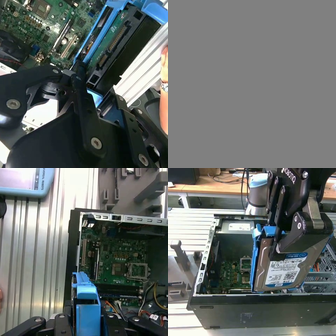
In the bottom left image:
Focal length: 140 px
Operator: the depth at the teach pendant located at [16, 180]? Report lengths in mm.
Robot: 432
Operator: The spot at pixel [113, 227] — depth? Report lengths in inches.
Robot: 16.2
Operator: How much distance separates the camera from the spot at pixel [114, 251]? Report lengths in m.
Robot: 0.460
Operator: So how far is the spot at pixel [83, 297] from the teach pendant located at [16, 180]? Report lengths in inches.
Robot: 18.3
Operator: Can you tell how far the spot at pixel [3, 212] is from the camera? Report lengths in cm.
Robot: 44.7
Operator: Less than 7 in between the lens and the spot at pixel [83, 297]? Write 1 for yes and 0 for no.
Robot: 1
